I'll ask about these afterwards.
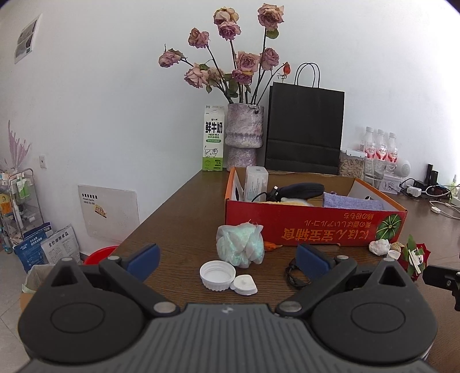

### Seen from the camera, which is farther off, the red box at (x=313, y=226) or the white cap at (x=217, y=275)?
the red box

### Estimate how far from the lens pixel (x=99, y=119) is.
87.8 cm

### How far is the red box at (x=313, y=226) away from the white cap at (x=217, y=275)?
16.3 cm

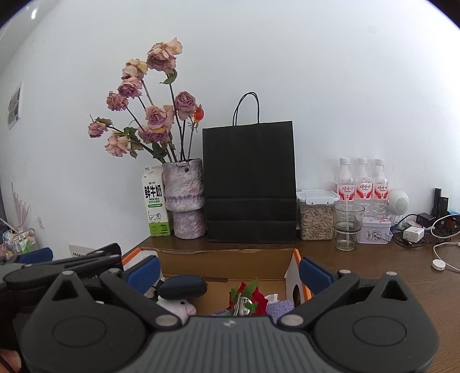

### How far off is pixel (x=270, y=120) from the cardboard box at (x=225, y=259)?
44.3 cm

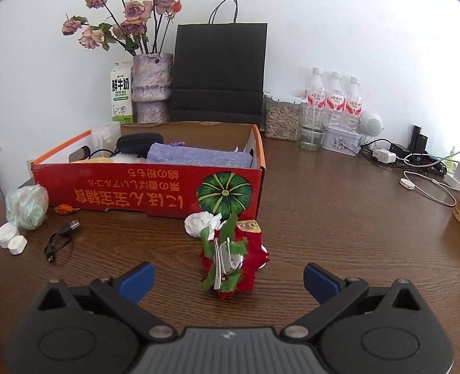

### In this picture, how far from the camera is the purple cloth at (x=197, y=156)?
31.6 cm

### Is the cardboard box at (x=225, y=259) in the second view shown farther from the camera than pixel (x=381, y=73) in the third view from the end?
no

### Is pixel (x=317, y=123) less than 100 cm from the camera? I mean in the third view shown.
yes

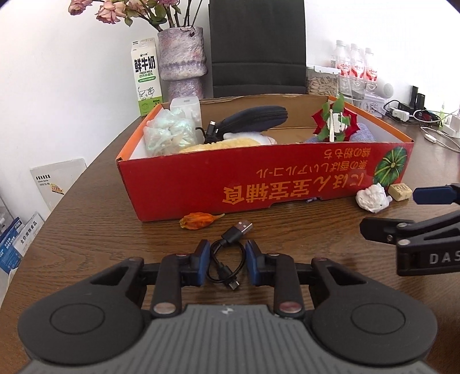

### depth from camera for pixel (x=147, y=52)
47.4 cm

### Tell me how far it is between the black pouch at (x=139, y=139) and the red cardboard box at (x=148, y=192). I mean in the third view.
11.2 cm

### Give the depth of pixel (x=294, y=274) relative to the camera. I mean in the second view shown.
33.9 cm

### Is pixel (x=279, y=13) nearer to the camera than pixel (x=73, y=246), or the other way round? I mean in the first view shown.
pixel (x=279, y=13)

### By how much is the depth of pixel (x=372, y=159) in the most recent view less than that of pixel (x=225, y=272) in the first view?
5.4 cm

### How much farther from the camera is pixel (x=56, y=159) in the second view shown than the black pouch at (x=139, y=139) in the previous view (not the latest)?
57.2 cm

